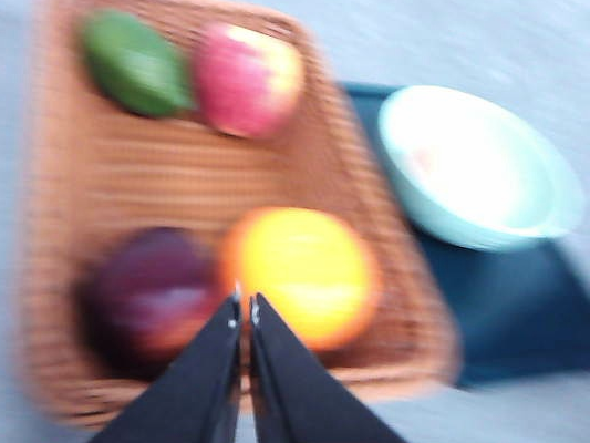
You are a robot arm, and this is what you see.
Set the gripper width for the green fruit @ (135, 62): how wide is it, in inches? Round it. 2 inches.
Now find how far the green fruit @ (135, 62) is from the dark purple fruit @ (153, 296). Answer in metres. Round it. 0.17 metres.
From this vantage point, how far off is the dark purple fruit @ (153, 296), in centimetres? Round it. 22 centimetres.
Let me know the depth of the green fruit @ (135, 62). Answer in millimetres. 328 millimetres.
